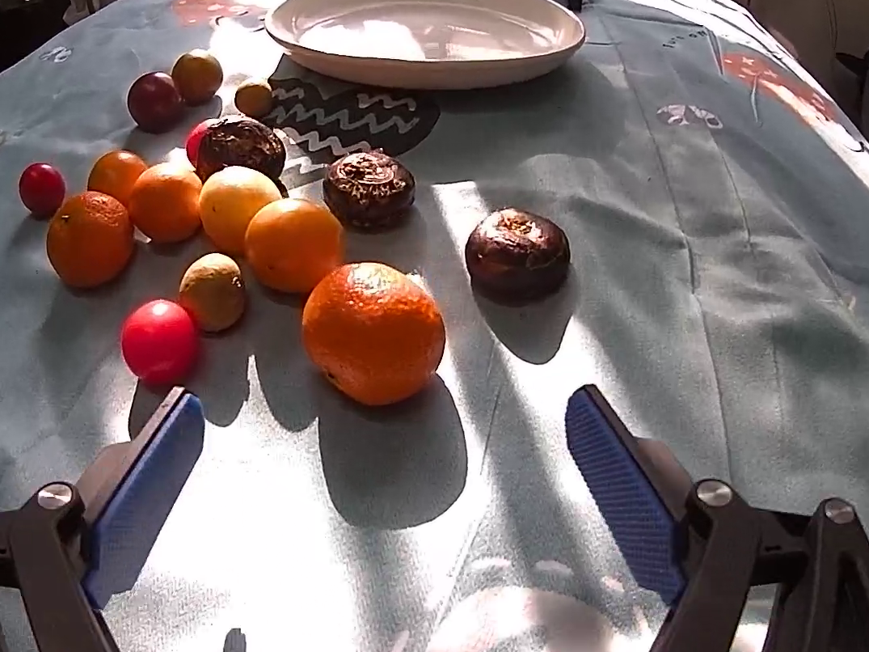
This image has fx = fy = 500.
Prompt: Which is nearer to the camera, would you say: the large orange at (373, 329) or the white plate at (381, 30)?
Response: The large orange.

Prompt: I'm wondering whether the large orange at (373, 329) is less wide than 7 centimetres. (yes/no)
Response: Yes.

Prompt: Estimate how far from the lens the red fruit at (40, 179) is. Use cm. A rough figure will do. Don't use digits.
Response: Twenty-three centimetres.

